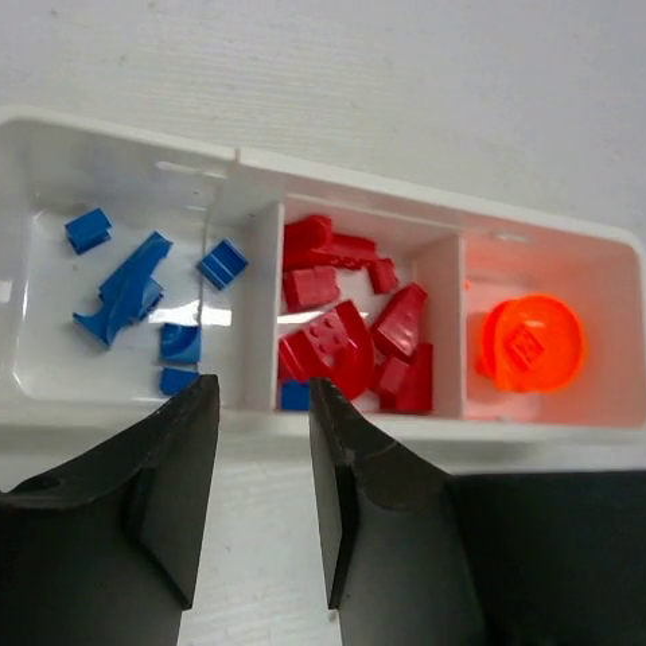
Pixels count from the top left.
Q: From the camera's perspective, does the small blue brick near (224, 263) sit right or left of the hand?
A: left
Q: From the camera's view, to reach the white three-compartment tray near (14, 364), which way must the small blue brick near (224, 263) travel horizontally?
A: left
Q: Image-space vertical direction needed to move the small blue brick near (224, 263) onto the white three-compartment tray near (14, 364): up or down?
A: down
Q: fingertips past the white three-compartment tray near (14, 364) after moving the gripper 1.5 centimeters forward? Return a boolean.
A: false
